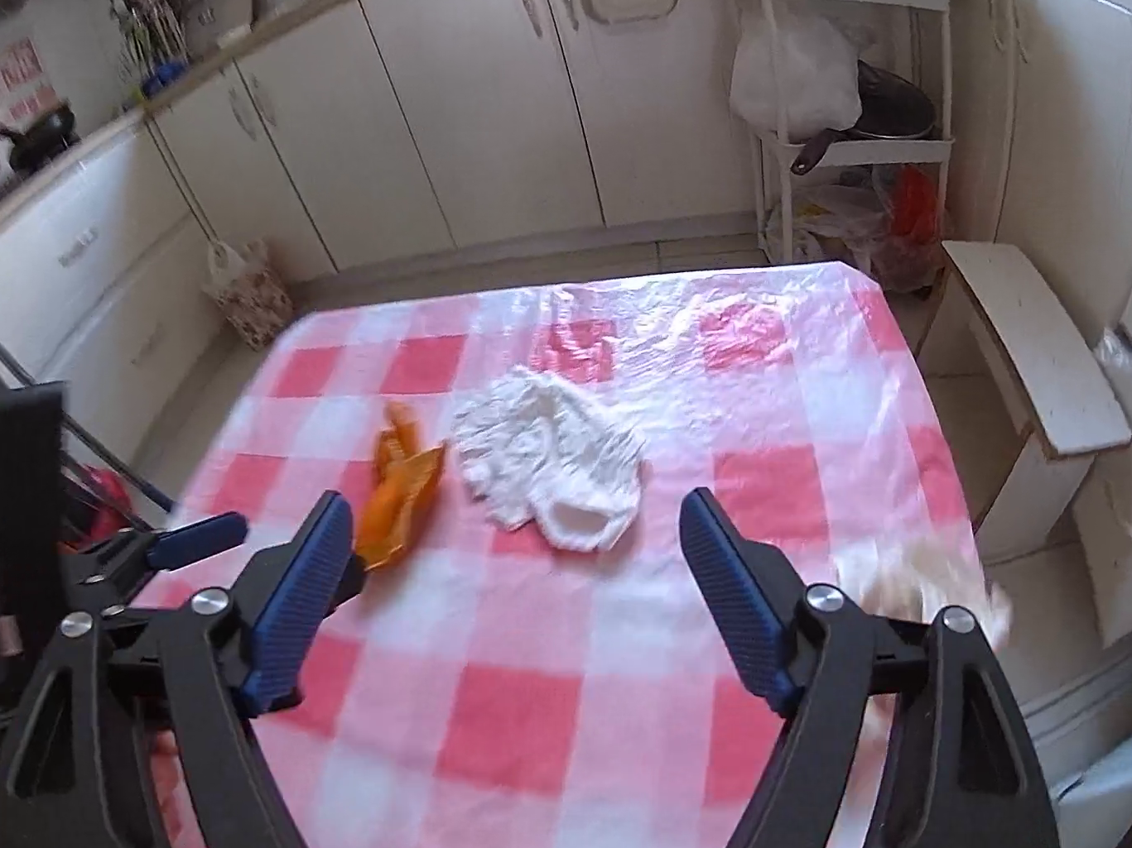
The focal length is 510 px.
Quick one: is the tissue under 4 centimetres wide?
No
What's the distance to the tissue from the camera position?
Approx. 26.9 centimetres
